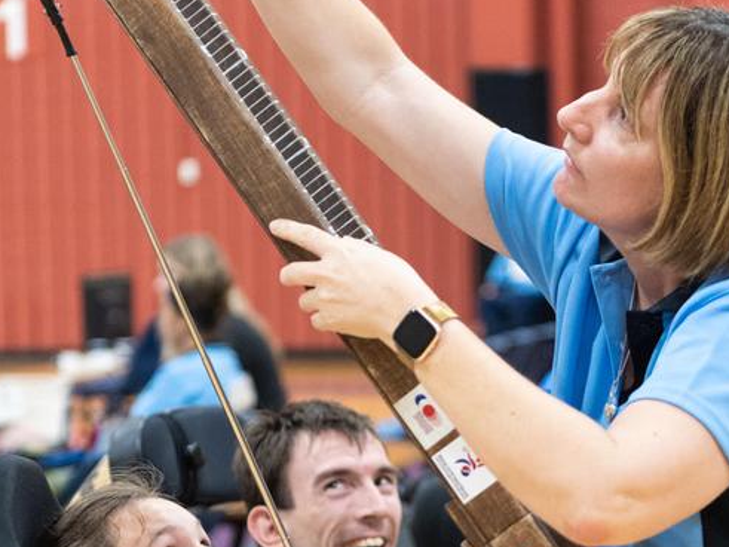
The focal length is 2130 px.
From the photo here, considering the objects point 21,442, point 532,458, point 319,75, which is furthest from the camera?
point 21,442

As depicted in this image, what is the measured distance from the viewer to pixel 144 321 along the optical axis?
15.1m

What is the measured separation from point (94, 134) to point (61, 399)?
721 cm

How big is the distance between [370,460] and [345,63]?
1225 millimetres

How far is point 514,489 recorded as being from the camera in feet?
5.20

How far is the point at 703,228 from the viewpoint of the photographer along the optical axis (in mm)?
1691

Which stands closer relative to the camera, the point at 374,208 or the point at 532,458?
the point at 532,458

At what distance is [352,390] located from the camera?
13.5m

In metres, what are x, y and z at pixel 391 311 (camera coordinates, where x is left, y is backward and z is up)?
(-0.02, -1.63, -0.03)

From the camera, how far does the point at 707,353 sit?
63.2 inches

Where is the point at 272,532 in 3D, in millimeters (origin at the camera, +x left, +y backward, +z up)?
(135, -3120, -379)

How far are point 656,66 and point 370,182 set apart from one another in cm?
1319

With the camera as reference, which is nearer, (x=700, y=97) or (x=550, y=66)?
(x=700, y=97)

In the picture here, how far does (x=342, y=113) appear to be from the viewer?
2.07 m

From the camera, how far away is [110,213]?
15.6m

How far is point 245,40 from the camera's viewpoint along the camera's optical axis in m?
14.9

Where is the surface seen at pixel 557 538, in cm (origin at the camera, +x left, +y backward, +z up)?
(-16, -171, -21)

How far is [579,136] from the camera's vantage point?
1759 mm

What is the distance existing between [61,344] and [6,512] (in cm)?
1378

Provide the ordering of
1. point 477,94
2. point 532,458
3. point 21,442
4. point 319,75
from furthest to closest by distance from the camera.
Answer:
point 477,94 → point 21,442 → point 319,75 → point 532,458

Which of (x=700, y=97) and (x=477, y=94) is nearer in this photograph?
(x=700, y=97)

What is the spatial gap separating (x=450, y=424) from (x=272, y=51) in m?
13.7

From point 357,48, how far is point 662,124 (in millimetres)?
437
